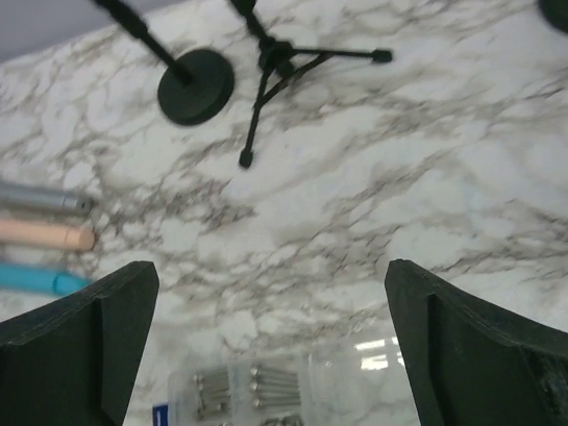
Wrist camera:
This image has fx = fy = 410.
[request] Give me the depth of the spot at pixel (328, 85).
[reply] 0.457 meters.
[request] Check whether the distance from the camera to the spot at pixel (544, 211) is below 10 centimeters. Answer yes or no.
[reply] No.
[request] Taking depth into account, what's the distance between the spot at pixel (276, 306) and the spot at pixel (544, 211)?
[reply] 0.251 meters.
